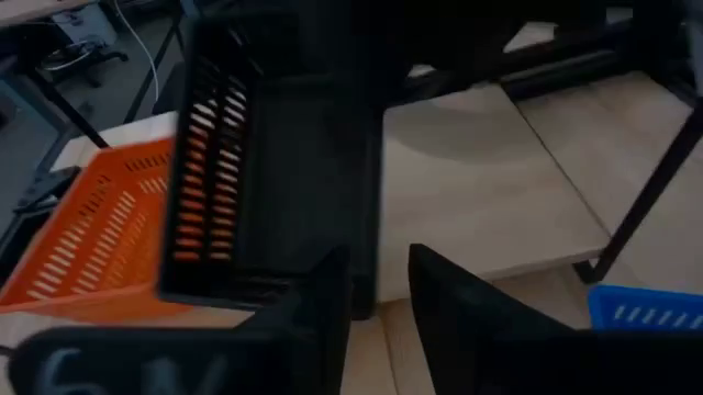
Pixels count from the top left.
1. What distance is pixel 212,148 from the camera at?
21.8 cm
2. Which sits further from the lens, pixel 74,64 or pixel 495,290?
pixel 74,64
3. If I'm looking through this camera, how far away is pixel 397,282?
23.8 cm
